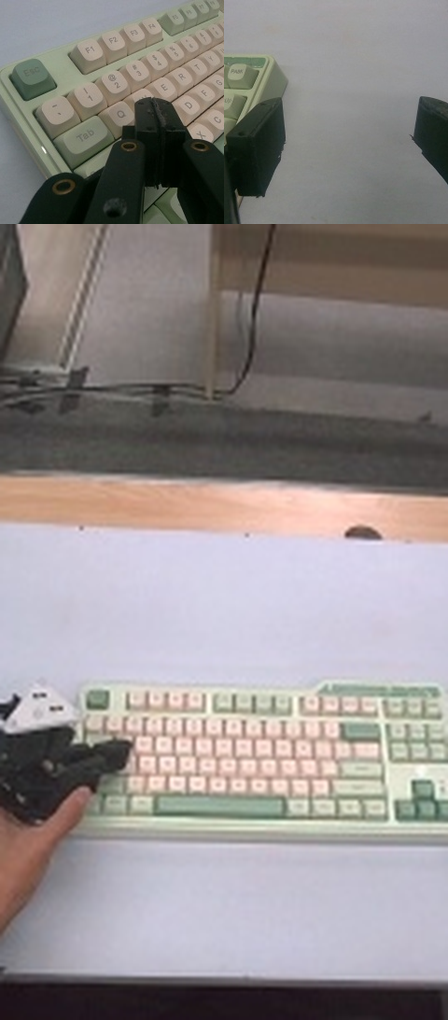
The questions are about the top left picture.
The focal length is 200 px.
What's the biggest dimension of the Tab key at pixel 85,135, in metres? 0.026 m.
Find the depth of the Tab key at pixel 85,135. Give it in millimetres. 103 mm.
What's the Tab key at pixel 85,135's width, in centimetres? 1.8 cm.
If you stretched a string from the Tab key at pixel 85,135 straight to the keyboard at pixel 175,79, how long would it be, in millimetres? 74 mm.
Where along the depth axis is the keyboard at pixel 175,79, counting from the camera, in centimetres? 14.0 cm.
